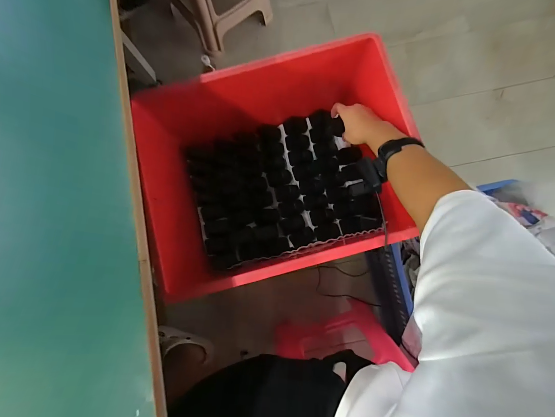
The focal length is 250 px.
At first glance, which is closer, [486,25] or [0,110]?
[0,110]

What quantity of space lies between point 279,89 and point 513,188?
72.4cm

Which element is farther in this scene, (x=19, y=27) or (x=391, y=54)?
(x=391, y=54)

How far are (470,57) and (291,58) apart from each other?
1076 mm

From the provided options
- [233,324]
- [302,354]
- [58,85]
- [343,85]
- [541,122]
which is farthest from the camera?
[541,122]

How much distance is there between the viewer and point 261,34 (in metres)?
1.167

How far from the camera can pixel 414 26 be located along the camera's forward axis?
136.1cm

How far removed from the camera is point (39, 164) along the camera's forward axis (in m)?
0.508

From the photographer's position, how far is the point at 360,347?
0.659m

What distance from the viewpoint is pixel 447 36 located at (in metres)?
1.216

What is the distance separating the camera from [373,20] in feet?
4.832

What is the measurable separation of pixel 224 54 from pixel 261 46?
0.185 meters

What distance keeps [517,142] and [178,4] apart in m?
1.543

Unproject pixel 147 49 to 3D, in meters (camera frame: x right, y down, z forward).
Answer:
(-0.706, -0.865, 1.366)

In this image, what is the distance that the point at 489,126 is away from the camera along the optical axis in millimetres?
1105

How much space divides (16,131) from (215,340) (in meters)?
0.839

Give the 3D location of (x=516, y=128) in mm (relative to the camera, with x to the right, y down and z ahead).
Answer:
(1014, -339, 1064)

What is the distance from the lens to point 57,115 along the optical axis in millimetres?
533

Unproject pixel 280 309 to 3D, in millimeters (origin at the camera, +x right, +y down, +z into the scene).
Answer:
(11, 386, 963)

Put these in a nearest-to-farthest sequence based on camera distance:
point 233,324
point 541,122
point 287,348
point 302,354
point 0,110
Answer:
point 0,110 → point 302,354 → point 287,348 → point 233,324 → point 541,122

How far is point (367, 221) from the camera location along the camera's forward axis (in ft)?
2.233

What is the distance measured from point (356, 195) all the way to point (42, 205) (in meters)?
0.729

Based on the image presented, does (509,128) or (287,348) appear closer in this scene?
(287,348)
